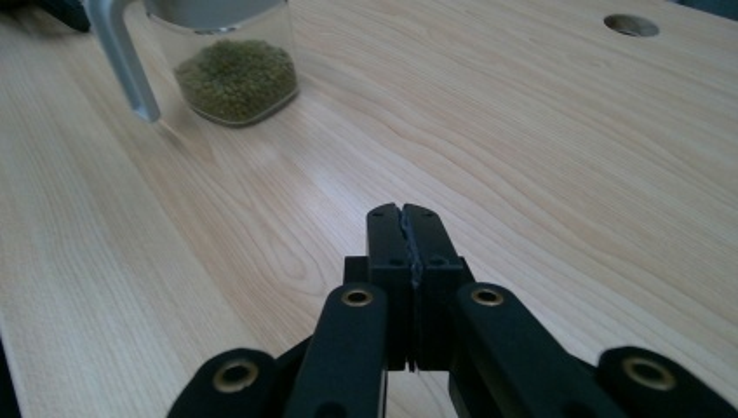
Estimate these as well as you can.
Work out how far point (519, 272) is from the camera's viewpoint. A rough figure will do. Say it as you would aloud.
seven inches
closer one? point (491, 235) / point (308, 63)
point (491, 235)
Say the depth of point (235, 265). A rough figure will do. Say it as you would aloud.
seven inches
